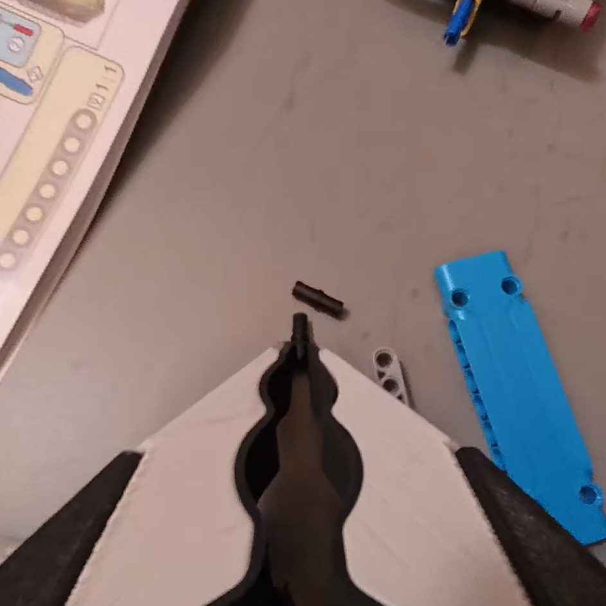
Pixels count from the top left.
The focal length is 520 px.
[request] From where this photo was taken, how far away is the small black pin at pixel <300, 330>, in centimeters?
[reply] Somewhere near 15.3 cm.
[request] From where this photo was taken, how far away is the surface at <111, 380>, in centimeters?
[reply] Somewhere near 15.1 cm.
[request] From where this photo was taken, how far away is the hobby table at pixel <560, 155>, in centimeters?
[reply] Somewhere near 18.7 cm.
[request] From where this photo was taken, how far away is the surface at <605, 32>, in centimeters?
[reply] Somewhere near 20.8 cm.
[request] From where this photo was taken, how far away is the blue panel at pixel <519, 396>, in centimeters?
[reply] Somewhere near 14.6 cm.
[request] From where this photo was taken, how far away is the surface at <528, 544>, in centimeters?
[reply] Somewhere near 7.1 cm.
